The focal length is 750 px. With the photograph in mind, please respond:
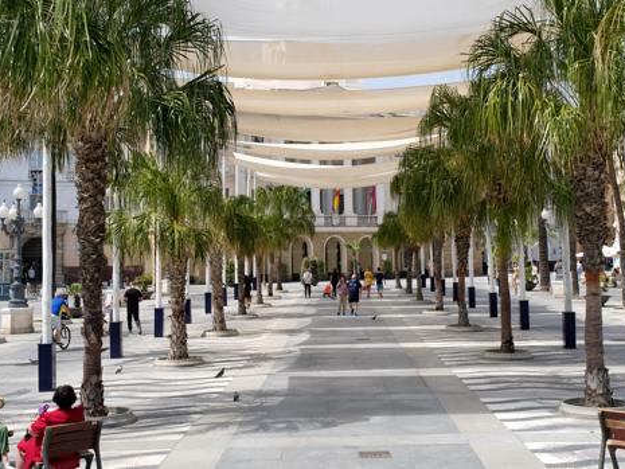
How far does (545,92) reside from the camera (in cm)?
1054

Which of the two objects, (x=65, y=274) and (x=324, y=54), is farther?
(x=65, y=274)

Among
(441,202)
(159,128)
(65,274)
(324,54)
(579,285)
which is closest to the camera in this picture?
(159,128)

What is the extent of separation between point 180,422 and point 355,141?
1750 centimetres

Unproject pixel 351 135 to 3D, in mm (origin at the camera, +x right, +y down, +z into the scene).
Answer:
(1276, -3251, 24639)

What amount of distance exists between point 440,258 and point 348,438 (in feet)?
74.5

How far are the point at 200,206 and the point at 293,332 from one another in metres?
7.87

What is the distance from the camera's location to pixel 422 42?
1564 centimetres

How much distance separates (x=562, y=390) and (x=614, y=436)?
5.24 meters

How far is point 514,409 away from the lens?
35.2ft

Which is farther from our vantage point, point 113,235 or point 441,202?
point 441,202

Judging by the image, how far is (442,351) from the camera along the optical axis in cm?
1783

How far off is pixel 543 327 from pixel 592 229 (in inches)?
543

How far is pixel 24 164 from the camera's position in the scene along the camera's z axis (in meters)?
61.6

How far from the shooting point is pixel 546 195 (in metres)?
15.2

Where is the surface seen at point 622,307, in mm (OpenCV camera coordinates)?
(12906, 3019, 30831)

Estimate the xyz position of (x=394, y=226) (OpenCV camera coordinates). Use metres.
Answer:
(5.09, -0.50, 46.69)

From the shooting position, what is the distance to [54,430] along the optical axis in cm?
688

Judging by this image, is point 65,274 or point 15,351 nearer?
point 15,351

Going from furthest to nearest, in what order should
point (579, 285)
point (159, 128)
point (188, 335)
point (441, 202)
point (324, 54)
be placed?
point (579, 285) > point (188, 335) > point (441, 202) > point (324, 54) > point (159, 128)

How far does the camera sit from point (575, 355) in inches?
654

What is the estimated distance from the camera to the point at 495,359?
634 inches

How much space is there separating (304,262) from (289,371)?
52314 mm
